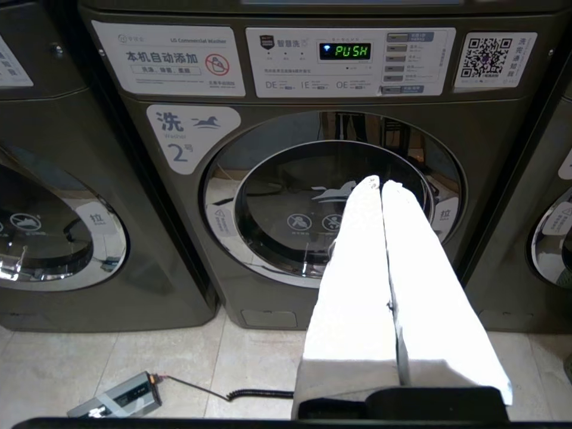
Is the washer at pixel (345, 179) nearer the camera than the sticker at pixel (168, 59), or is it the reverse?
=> The sticker is nearer.
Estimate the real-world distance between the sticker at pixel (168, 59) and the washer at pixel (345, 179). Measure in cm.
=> Around 35.8cm.
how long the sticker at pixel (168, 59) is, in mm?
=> Best guess, 182mm.
